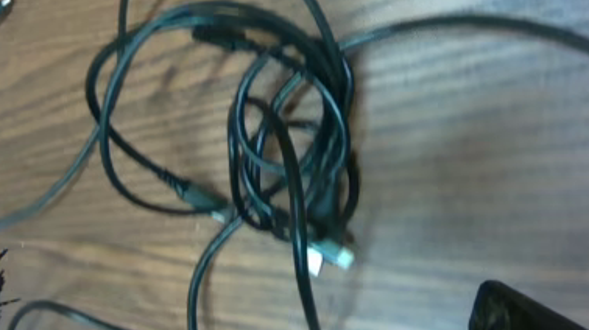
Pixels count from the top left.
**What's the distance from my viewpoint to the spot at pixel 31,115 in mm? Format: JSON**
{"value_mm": 305}

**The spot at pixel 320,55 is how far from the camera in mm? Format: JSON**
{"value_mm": 235}

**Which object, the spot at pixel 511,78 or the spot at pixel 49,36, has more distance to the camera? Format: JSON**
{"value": "spot at pixel 49,36"}

